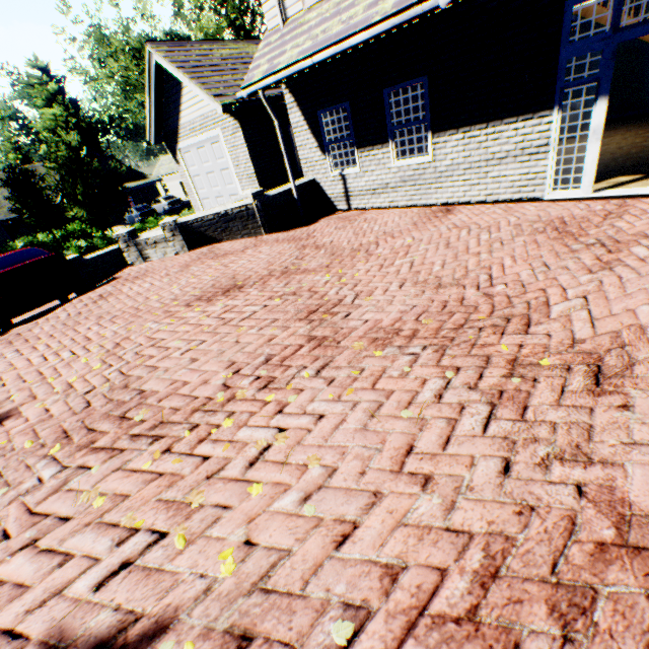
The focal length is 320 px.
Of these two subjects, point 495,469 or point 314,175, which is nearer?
point 495,469

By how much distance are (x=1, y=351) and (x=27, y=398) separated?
8.60 feet

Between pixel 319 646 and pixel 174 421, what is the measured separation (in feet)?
6.98

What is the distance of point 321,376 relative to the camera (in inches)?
126

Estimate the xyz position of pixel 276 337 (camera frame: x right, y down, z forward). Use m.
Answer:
(-0.59, 0.16, 3.99)

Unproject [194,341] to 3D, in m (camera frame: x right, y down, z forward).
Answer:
(-1.72, 0.22, 4.28)

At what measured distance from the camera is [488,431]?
2312 mm

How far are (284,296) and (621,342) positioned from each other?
12.8 ft

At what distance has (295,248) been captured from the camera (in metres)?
7.11

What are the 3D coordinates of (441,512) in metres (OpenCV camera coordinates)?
(0.69, 1.10, 1.90)

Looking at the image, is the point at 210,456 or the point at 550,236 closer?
the point at 210,456

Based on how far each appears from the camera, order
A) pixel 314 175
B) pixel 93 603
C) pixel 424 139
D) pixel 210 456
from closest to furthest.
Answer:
pixel 93 603 < pixel 210 456 < pixel 424 139 < pixel 314 175

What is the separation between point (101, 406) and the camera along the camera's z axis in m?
3.44

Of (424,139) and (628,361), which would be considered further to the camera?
(424,139)

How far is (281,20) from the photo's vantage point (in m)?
7.74

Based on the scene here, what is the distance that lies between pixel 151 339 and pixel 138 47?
32354 millimetres

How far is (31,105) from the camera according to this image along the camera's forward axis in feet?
196

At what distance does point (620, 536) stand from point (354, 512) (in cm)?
136

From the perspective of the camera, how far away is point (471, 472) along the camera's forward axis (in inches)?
81.9

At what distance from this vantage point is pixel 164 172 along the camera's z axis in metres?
46.4

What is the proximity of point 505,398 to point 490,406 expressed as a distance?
0.16 m

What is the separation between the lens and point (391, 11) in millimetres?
5371

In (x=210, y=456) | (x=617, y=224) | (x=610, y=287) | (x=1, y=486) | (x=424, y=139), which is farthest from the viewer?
(x=424, y=139)
